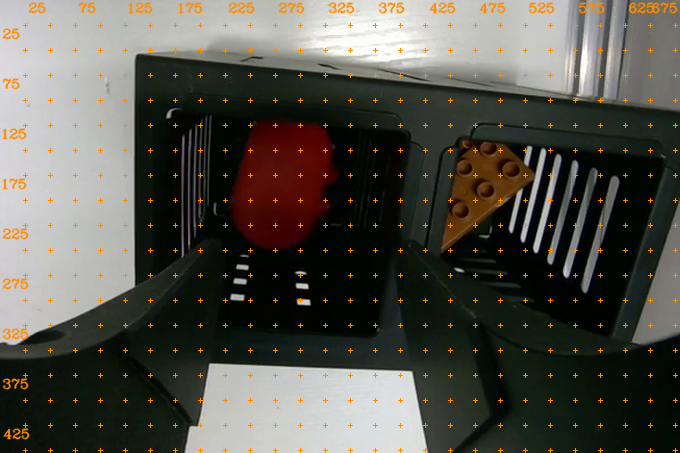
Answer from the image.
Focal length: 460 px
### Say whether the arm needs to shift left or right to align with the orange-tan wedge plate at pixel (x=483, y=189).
Right.

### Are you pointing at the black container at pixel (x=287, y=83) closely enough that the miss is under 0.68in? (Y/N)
N.

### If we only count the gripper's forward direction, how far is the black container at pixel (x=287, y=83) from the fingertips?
1.3in.

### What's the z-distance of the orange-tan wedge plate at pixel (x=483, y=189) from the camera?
9.2in.

